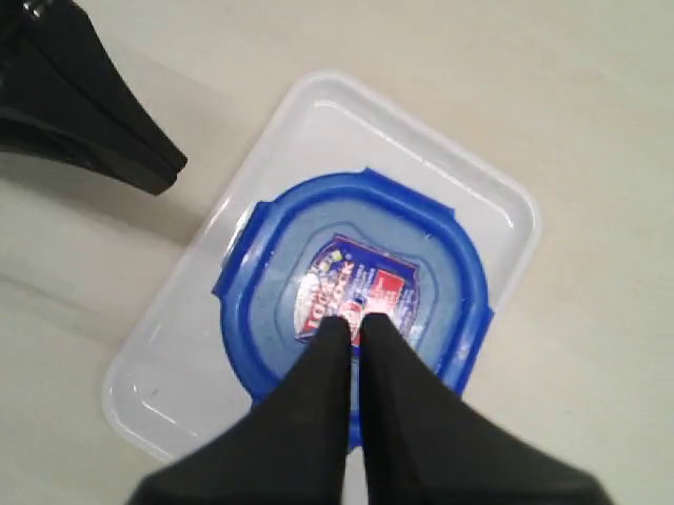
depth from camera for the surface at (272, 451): around 6cm
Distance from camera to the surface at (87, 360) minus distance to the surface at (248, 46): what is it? around -5cm
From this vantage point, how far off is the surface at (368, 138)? around 37cm
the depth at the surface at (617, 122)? around 40cm
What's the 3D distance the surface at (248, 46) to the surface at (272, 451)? around 36cm
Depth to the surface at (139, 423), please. around 32cm
